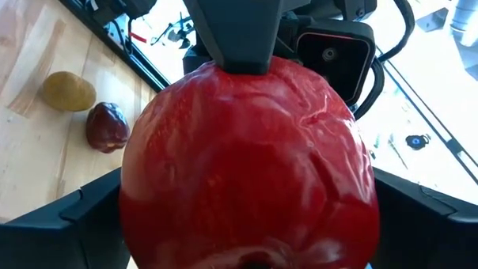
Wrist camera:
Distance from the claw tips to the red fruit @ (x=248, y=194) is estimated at 5.0 cm.
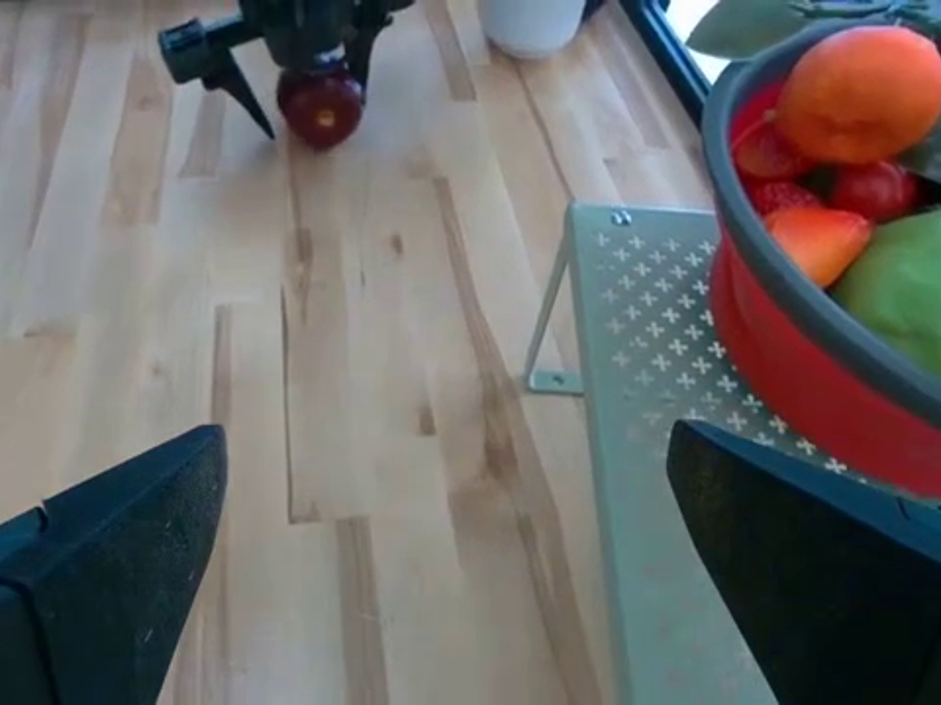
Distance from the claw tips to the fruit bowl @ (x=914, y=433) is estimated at 14.5 cm.
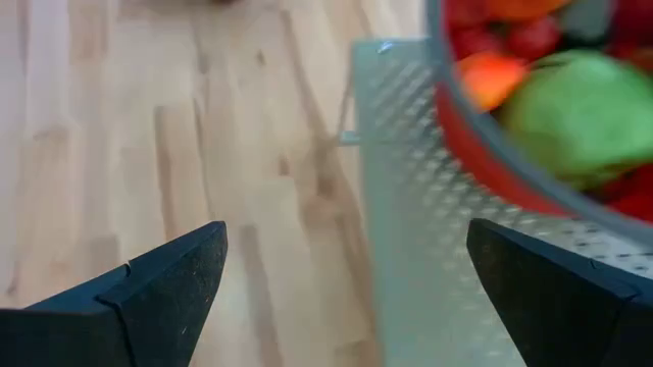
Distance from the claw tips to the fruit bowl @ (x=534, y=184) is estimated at 7.6 cm.
